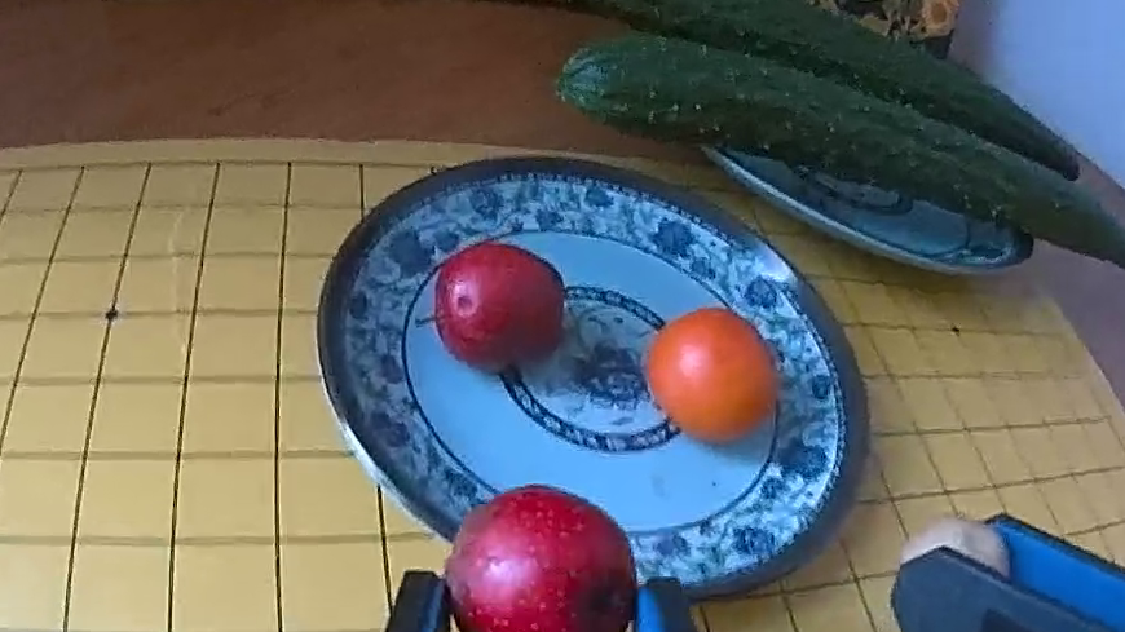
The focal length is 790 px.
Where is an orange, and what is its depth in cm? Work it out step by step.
Position in the image: (713, 378)
Opposite edges: (672, 321), (753, 429)
Size in the image = √((753 - 672)² + (429 - 321)²) = 135 px
Actual size ≈ 3.3 cm
Distance from the camera = focal length × actual size / size in the image = 790 × 3.3 / 135 = 19.3 cm
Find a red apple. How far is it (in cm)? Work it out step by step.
Position in the image: (541, 575)
Opposite edges: (454, 542), (628, 624)
Size in the image = √((628 - 454)² + (624 - 542)²) = 192 px
Actual size ≈ 2.9 cm
Distance from the camera = focal length × actual size / size in the image = 790 × 2.9 / 192 = 11.9 cm
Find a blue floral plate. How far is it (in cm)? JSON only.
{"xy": [713, 517], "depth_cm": 18.7}
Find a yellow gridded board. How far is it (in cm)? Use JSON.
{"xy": [82, 529], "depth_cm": 15.4}
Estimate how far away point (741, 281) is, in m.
0.241
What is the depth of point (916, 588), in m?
0.125
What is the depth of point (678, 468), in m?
0.196
